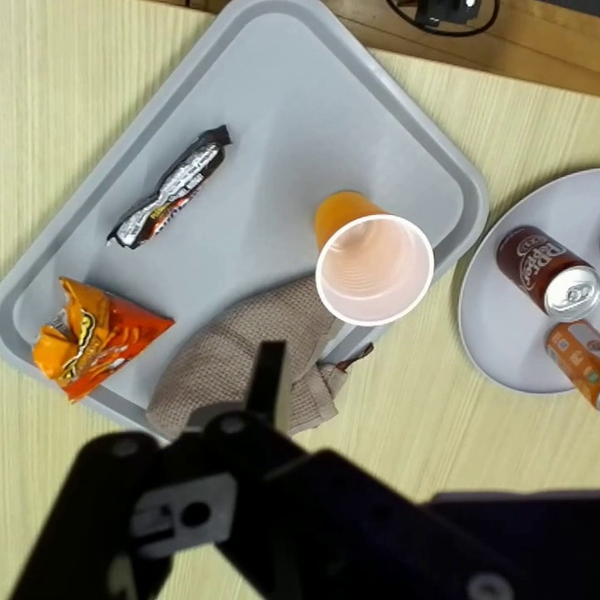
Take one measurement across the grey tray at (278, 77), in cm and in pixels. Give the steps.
True size: about 41.1 cm
Edge pixels: (105, 414), (390, 76)
Size in pixels = sqrt((390 - 105)^2 + (414 - 76)^2) = 442 px
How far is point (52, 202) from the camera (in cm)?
51.3
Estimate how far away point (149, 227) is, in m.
0.51
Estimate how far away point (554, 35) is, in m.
1.27
